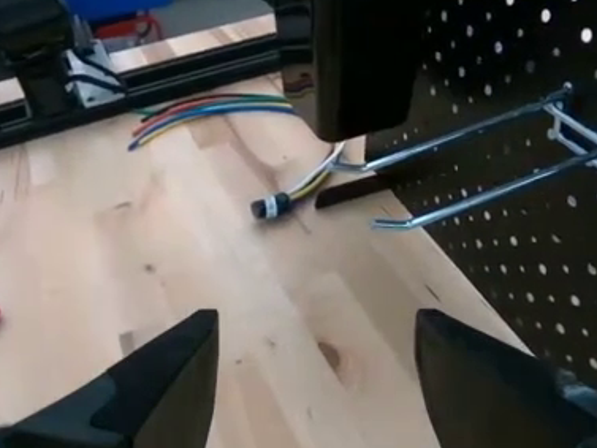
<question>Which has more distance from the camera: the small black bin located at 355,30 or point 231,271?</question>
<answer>Point 231,271 sits farther back.</answer>
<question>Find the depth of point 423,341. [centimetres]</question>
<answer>It's 10.3 cm away.</answer>
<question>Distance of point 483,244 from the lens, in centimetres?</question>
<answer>I'd estimate 35.6 cm.</answer>
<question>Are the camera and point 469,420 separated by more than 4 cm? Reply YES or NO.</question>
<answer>YES</answer>
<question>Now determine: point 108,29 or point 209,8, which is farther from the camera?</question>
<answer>Point 209,8 is further.</answer>
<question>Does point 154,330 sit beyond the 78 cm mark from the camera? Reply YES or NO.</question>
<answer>NO</answer>
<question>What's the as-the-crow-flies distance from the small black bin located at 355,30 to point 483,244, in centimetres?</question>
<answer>Estimated: 16.9 cm.</answer>
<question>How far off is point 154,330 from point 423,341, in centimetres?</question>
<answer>I'd say 31.6 cm.</answer>
